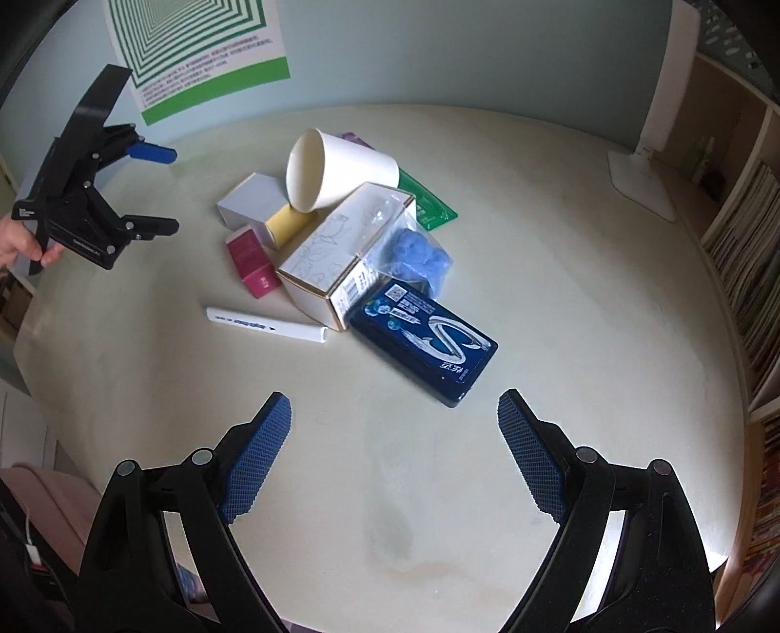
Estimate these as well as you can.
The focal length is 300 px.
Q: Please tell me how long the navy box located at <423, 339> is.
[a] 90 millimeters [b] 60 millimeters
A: a
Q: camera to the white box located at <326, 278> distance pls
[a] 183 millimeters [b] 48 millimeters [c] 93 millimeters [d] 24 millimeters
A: a
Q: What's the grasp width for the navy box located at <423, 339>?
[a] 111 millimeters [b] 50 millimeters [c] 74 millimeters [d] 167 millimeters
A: b
